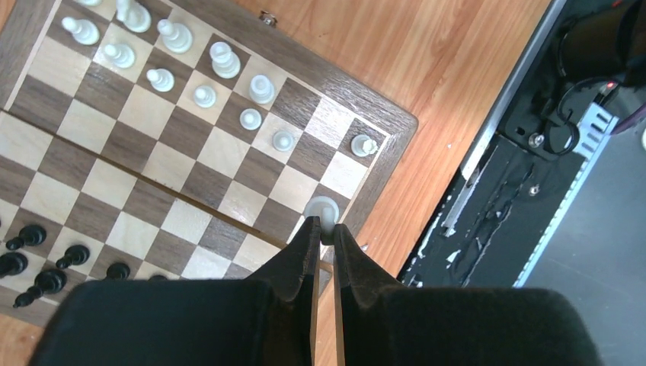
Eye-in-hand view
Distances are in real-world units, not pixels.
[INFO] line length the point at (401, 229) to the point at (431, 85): 13.5 cm
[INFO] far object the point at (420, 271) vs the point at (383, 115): The point at (420, 271)
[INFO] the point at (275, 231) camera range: 27.0 cm
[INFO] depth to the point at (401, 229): 31.7 cm
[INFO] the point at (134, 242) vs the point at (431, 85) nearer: The point at (134, 242)
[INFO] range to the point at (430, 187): 31.4 cm
